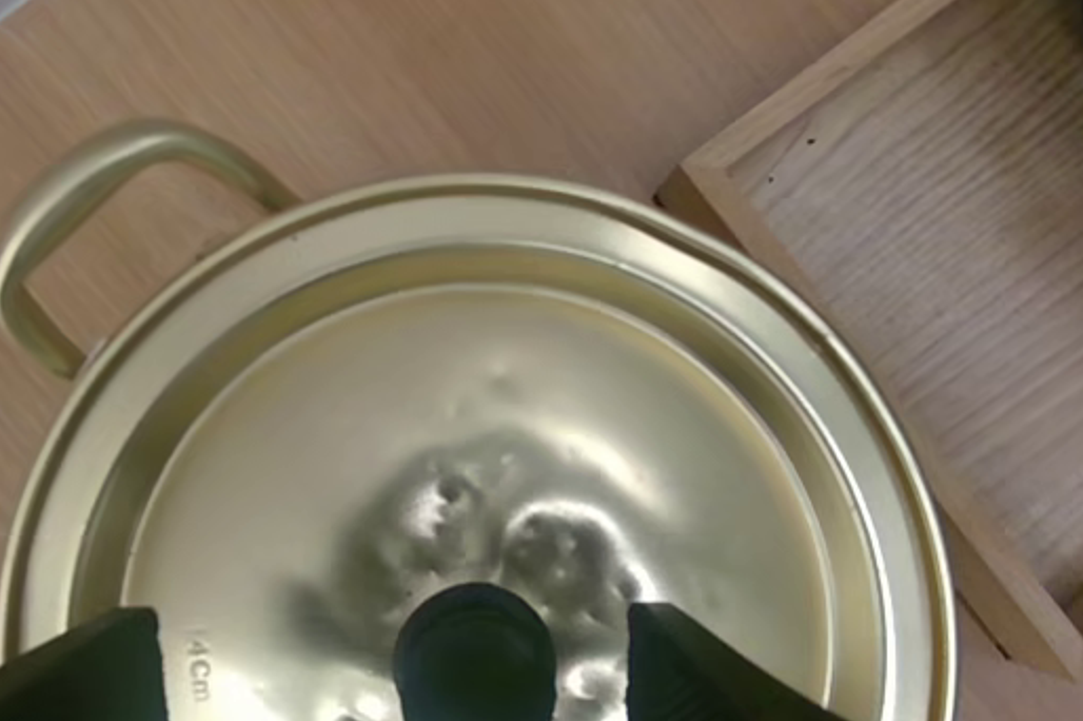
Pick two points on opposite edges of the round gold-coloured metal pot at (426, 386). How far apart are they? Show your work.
True size ≈ 16.6 cm
Edge pixels: (13, 531), (938, 531)
Size in the image = 938 - 13 = 925 px
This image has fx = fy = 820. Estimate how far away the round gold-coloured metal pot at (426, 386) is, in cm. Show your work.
Depth = focal length × true size / size in the image = 820 × 16.6 / 925 = 14.7 cm
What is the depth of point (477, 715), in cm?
12.0
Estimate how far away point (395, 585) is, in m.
0.145
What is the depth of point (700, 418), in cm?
15.2
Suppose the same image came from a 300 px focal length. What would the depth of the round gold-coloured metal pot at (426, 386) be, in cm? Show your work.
Depth = focal length × true size / size in the image = 300 × 16.6 / 925 = 5.4 cm
